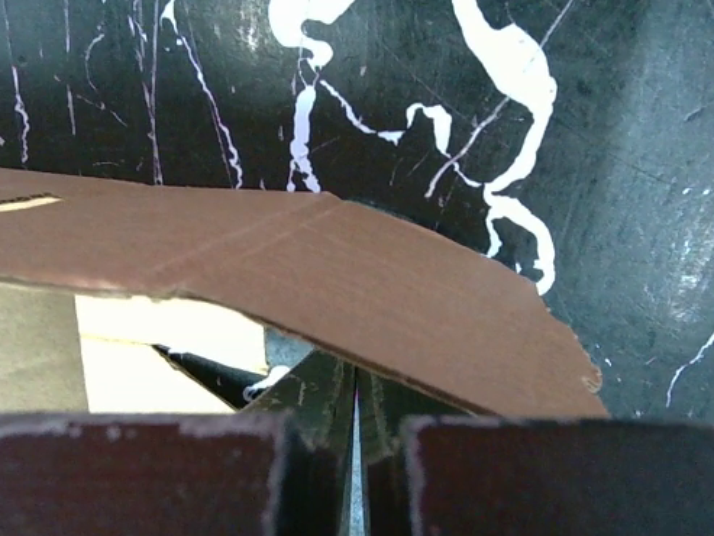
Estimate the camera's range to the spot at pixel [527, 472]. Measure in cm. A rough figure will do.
Approximately 3 centimetres.

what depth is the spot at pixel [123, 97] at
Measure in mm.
139 millimetres.

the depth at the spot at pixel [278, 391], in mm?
Roughly 92 millimetres.

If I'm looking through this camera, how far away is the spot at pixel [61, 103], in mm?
The depth is 143 millimetres.

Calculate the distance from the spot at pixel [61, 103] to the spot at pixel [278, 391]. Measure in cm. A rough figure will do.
My estimate is 10 centimetres.

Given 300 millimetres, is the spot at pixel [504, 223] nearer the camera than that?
yes

